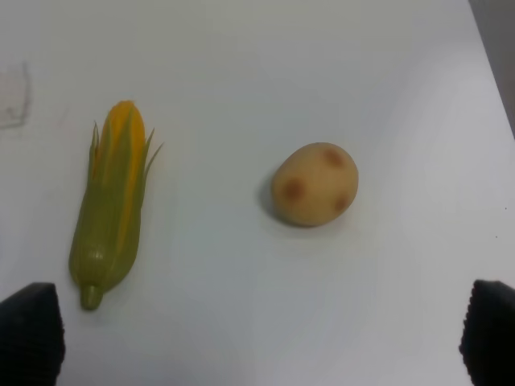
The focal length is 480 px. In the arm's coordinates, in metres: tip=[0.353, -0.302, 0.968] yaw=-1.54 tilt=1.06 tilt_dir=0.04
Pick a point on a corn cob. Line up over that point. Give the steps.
Corn cob: at (109, 205)
Spot straight below the gripper: below the picture
Gap right in the picture ≈ -0.123 m
Gap up in the picture ≈ 0.179 m
Picture right, in the arm's axes = (cos(yaw), sin(yaw)) = (cos(-1.54), sin(-1.54)) = (0.031, -1.000)
Picture up, in the arm's axes = (-sin(yaw), cos(yaw)) = (1.000, 0.031)
Move = gap right × picture right + gap up × picture up = -0.123 × (0.031, -1.000) + 0.179 × (1.000, 0.031) = (0.175, 0.129) m
Target = tip + move = (0.353, -0.302) + (0.175, 0.129) = (0.528, -0.173) m
Distance to move = √(0.175² + 0.129²) = 0.217 m
Already lined up (within 0.02 m)? 0.217 ≥ 0.02, so no
